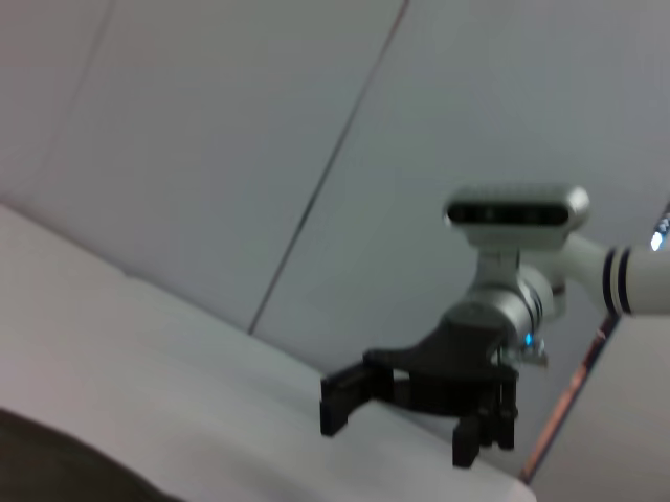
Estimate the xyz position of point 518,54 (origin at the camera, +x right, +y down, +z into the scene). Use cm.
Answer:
(23.1, -24.4, 78.1)

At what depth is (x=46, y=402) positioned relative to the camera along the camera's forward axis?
1.538 ft

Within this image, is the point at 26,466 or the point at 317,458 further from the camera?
the point at 317,458

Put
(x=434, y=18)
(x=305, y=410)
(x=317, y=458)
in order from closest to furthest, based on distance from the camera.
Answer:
(x=317, y=458) → (x=305, y=410) → (x=434, y=18)

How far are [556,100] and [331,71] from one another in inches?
11.09

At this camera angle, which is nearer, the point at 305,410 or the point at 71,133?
the point at 305,410

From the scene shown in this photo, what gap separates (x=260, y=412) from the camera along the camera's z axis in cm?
62.0

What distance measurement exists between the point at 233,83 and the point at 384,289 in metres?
0.34

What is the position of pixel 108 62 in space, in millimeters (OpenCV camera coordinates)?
(-308, -271, 900)

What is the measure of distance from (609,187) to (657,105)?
0.355 feet

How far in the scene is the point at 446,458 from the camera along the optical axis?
2.403 feet

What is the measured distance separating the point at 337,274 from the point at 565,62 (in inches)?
14.99

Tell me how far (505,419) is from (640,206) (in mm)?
479

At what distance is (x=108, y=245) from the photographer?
911 millimetres

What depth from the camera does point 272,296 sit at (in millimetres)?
862

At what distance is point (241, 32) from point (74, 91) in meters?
0.26

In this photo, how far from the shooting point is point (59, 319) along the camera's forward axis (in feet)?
2.06

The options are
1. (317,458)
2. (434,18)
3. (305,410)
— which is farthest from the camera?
(434,18)

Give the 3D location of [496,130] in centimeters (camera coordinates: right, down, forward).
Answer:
(20.8, -15.5, 79.1)

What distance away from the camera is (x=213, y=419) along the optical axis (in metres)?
0.56

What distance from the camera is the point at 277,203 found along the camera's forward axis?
2.808ft

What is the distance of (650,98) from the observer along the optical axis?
75.2 cm

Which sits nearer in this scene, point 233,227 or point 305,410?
point 305,410
